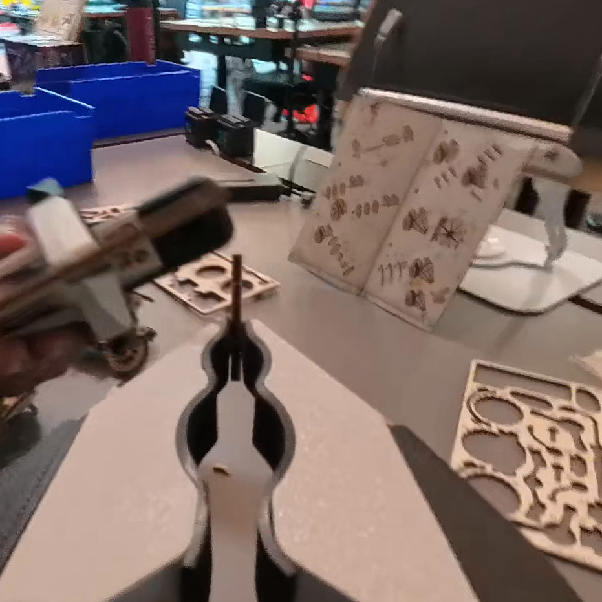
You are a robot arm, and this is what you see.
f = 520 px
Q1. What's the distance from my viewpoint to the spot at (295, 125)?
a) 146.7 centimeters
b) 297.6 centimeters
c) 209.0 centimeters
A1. b) 297.6 centimeters

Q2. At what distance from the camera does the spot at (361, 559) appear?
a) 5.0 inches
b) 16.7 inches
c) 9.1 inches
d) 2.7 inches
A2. d) 2.7 inches

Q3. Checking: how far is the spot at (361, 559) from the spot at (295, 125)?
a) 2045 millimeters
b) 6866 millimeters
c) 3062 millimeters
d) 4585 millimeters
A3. c) 3062 millimeters

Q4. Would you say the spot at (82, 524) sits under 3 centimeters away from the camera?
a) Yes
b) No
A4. b) No

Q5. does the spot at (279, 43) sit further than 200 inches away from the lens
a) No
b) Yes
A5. a) No

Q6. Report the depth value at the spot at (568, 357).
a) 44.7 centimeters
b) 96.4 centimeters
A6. a) 44.7 centimeters

